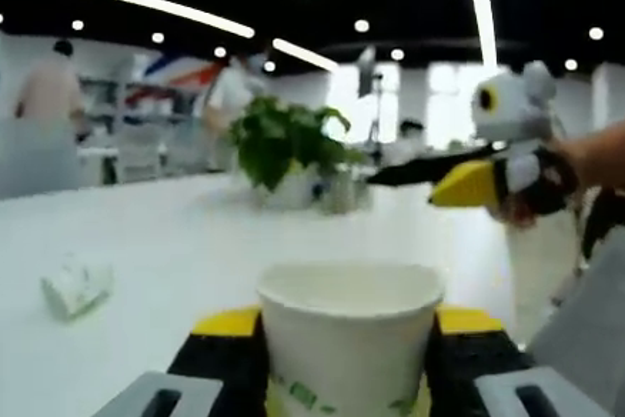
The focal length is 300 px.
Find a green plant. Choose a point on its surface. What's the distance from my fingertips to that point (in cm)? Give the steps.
Where the fingertips would meet: at (331, 296), depth ≈ 12.4 cm
Green plant: at (276, 137), depth ≈ 69.4 cm
Ahead = object depth - fingertip depth = 69.4 - 12.4 = 57.0 cm
Right of the fingertips ≈ -14.0 cm
Down from the fingertips ≈ -14.6 cm
Distance = √(ahead² + right² + down²) = √(57.0² + (-14.0)² + (-14.6)²) = 60.5 cm
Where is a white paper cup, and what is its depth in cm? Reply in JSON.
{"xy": [346, 326], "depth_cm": 7.6}
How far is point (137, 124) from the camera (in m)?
4.39
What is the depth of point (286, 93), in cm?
640.3
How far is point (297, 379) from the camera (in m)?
0.08
